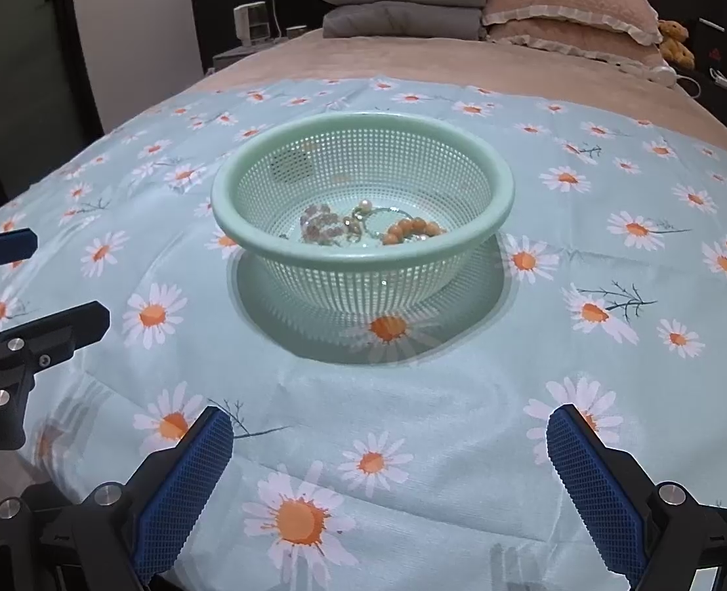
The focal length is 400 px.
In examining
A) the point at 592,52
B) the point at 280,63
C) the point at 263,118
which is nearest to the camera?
the point at 263,118

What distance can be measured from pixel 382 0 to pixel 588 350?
147.1 centimetres

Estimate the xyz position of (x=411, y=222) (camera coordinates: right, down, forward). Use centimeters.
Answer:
(3.9, -6.0, 32.6)

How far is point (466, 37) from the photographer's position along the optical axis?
1175 millimetres

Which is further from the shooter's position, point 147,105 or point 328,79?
point 147,105

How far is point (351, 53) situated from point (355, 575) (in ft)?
3.819

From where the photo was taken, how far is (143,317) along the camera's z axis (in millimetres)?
284

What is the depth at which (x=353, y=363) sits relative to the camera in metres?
0.241

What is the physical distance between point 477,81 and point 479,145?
52.7 cm

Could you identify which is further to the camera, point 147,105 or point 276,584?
point 147,105

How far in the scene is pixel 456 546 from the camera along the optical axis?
167mm

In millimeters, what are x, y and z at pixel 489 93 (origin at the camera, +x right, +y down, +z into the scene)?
(217, -355, 619)

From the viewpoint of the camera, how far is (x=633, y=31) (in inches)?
36.07

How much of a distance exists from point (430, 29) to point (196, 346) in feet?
4.557

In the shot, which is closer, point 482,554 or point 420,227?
point 482,554

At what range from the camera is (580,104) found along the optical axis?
1.948 ft

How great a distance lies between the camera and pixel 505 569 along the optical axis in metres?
0.155

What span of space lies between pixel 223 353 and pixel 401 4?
1.435 m

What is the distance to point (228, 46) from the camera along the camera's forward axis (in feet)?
6.217

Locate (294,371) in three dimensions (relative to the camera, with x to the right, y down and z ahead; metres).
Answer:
(-0.042, 0.046, 0.242)

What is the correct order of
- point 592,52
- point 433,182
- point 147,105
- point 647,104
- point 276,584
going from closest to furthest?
1. point 276,584
2. point 433,182
3. point 647,104
4. point 592,52
5. point 147,105

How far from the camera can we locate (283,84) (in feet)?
2.426

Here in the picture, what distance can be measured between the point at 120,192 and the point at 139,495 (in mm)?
502
